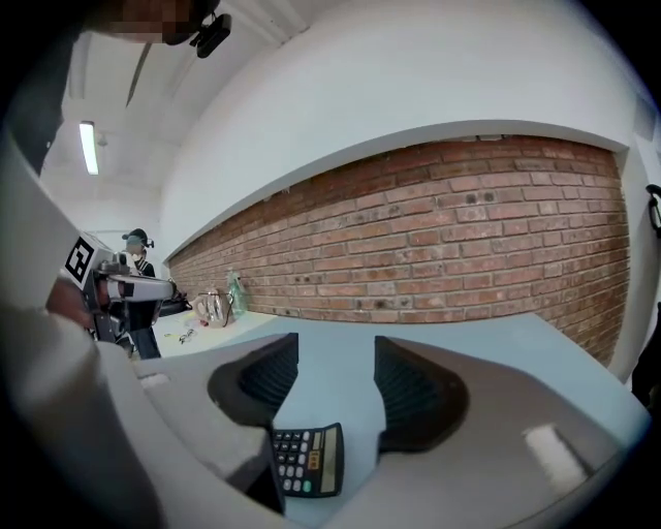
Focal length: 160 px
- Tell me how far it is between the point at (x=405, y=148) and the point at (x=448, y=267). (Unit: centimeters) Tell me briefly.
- Around 47.1 centimeters.
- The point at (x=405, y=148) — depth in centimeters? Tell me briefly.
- Roughly 49.5 centimeters from the viewpoint.
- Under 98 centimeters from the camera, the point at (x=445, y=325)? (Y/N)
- Y
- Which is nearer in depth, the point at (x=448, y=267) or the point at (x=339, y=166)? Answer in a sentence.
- The point at (x=448, y=267) is closest.
